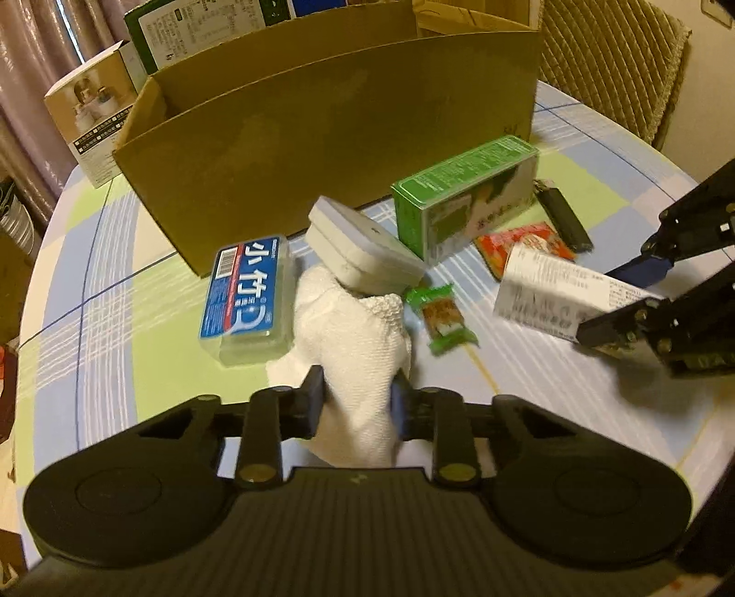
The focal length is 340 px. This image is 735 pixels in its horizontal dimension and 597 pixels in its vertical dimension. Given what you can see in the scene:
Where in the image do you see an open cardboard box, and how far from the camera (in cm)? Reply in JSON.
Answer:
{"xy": [331, 133], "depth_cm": 21.1}

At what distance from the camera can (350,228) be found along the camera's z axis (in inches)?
7.23

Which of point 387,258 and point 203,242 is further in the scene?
point 203,242

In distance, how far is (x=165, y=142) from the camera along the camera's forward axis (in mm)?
166

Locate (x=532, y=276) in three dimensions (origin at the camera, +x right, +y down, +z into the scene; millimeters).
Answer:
(94, -8, 169)

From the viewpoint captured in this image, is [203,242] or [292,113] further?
[203,242]

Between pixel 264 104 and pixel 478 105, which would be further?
pixel 478 105

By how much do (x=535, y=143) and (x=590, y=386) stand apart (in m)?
0.264

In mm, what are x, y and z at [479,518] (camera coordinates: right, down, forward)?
(21, 39, 47)

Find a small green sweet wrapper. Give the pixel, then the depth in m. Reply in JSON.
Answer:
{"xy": [441, 317], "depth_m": 0.193}

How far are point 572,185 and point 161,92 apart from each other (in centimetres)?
42.8

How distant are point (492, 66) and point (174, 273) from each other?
1.033ft

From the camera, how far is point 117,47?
0.285 m

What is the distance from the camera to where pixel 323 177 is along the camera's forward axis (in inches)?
9.29

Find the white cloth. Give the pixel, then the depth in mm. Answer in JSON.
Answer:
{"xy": [354, 340], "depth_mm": 143}

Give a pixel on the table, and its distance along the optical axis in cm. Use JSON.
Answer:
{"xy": [551, 395], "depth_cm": 16.6}

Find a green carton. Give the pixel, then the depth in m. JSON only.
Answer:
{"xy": [464, 198], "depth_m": 0.202}

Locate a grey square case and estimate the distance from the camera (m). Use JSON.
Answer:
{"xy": [363, 244], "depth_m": 0.176}

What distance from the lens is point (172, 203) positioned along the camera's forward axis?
0.198 m

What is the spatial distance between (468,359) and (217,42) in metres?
0.454

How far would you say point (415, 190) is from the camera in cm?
19.7

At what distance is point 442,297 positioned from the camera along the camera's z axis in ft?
0.657

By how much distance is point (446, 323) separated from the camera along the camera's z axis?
190 millimetres
